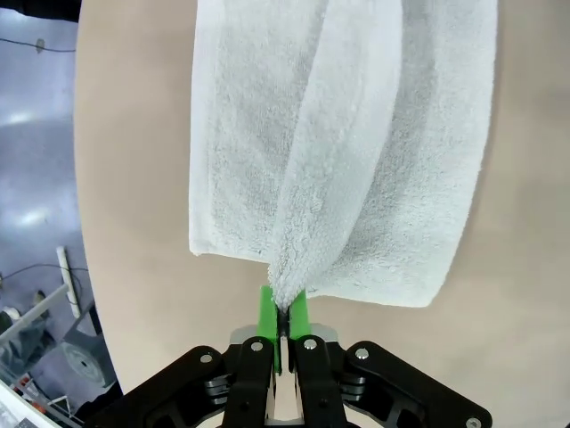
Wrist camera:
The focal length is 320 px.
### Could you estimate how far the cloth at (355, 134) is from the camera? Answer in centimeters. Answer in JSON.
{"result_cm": 16.6}

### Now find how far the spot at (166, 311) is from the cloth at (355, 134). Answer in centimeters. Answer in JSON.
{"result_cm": 22.0}

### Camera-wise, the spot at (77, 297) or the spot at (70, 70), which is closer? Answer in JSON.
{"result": "spot at (70, 70)"}

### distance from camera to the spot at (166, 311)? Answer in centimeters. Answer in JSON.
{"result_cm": 27.0}

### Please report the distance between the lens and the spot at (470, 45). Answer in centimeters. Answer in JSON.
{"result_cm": 14.8}

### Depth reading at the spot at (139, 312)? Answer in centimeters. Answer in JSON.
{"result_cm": 28.0}

